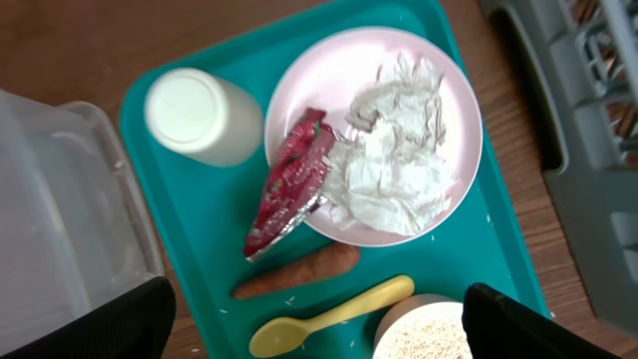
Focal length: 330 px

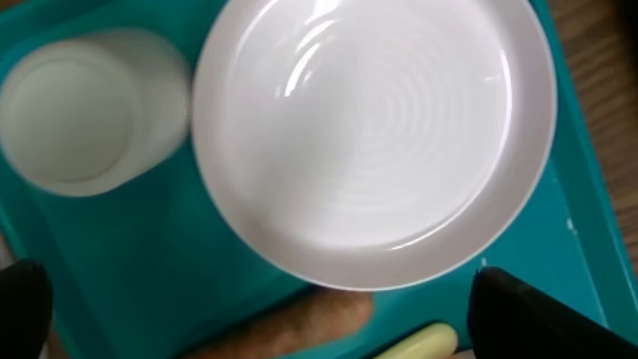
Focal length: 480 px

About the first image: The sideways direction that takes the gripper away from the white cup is right.
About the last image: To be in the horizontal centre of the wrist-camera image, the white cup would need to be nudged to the right.
